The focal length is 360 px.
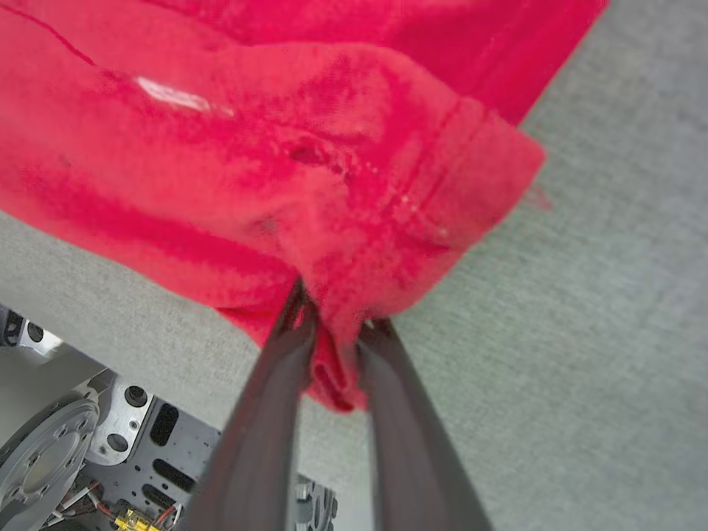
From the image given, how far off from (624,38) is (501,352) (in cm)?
8.5

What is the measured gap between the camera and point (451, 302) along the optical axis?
111mm

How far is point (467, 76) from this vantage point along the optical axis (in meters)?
0.088

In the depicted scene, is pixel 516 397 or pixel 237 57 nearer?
pixel 237 57

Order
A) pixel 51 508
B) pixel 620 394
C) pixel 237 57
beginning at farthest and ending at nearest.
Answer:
pixel 51 508, pixel 620 394, pixel 237 57

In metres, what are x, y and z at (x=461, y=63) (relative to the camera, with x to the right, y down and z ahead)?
(0.026, -0.049, 0.088)

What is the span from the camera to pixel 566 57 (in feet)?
0.280

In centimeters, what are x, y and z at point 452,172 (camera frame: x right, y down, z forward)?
(2.3, -2.2, 8.7)

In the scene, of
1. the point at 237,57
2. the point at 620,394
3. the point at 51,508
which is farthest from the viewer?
the point at 51,508

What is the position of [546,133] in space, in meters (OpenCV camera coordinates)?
(0.047, -0.032, 0.091)

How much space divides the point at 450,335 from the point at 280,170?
0.071m

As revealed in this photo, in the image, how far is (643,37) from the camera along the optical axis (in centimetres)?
8.3

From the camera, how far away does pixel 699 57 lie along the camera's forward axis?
8.3 cm

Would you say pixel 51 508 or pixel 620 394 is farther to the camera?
pixel 51 508

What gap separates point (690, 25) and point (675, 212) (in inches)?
1.68

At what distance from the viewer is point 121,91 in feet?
0.319

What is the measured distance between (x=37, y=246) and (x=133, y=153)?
0.238 ft

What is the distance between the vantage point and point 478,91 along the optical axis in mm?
89

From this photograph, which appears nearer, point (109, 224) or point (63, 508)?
point (109, 224)

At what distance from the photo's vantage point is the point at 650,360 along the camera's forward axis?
0.342ft

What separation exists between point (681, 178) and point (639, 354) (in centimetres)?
4.8

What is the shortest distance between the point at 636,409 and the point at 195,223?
14.2cm

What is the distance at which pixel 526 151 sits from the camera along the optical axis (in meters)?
0.090
